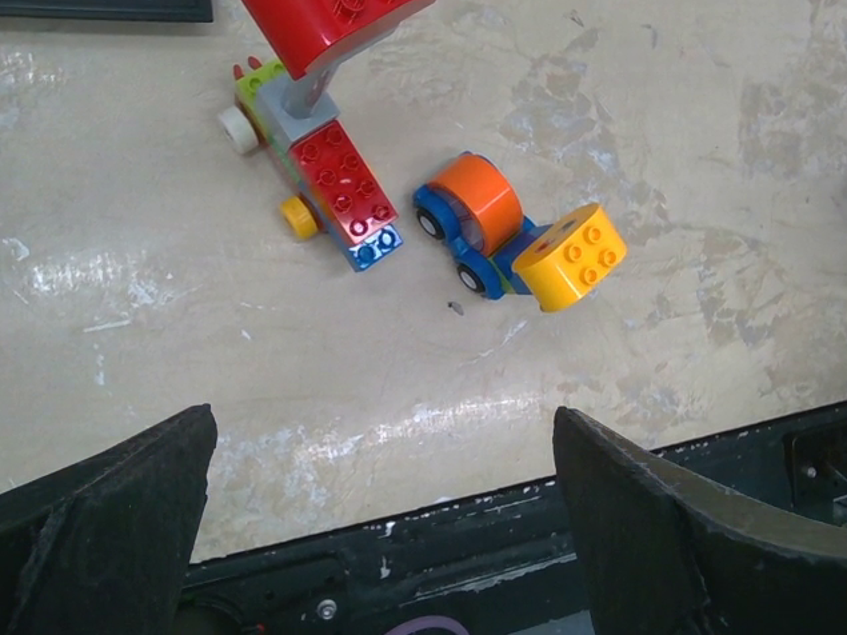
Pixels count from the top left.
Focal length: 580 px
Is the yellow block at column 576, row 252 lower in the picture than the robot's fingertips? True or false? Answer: false
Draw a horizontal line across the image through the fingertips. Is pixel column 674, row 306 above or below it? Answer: above
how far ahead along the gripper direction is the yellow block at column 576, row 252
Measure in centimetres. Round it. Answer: 15 centimetres
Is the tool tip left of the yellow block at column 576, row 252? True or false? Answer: true
